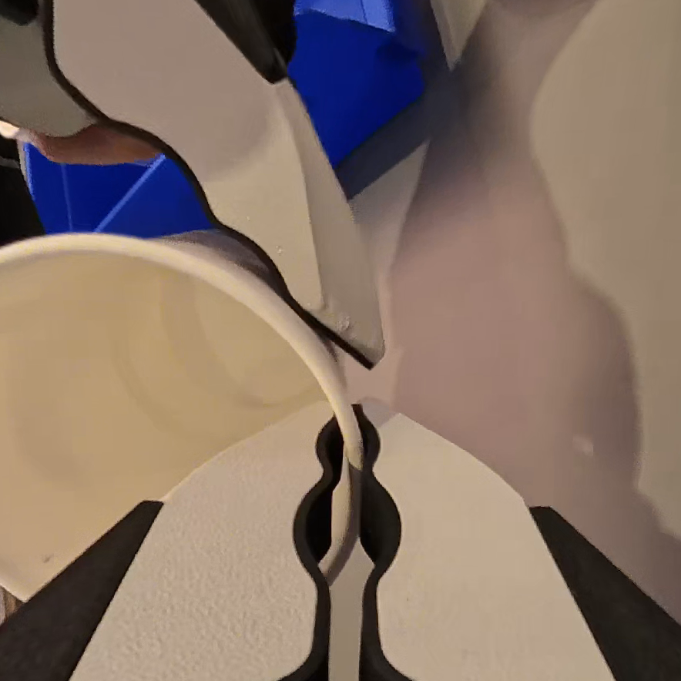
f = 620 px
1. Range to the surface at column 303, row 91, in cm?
Roughly 33.4 cm from the viewpoint.
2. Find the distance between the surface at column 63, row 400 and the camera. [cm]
About 13.8 cm from the camera.
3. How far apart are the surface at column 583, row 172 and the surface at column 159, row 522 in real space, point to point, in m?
About 0.266 m apart.
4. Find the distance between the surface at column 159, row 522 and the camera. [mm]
About 89 mm.
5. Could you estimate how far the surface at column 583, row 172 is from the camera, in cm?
Depth: 29.4 cm.
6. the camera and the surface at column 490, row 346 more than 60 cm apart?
No
